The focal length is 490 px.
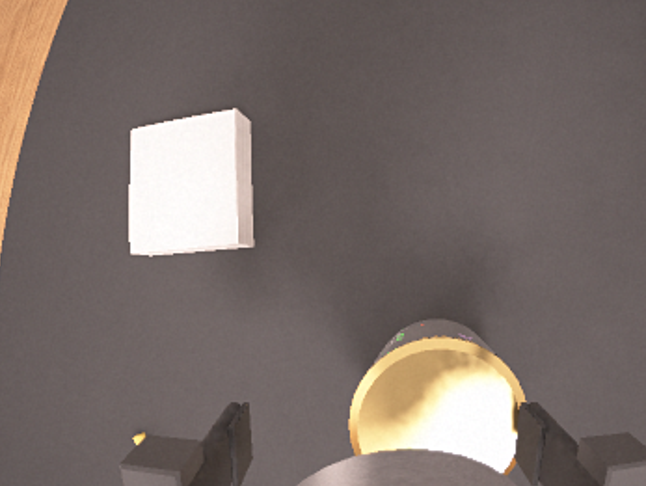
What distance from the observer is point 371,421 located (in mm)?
185

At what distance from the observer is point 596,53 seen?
0.915 ft

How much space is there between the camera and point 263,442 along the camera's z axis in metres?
0.306

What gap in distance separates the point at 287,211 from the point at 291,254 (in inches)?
1.10

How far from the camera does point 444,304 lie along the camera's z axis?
0.947ft

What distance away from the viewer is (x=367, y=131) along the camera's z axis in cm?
30.8

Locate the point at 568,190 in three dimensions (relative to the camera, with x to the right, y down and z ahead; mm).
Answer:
(153, -34, 277)

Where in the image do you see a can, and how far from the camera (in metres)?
(438, 397), 0.180 metres

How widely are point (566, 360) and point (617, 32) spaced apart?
0.755 feet

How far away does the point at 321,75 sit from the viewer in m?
0.318

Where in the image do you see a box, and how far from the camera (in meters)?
(192, 185), 0.300 meters

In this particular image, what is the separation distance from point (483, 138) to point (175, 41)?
24.0 centimetres

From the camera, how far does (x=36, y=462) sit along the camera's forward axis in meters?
0.348

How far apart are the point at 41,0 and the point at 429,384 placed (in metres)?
1.582

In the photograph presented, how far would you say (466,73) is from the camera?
0.975 ft

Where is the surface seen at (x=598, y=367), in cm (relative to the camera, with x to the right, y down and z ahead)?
(17.2, 7.7, 26.4)
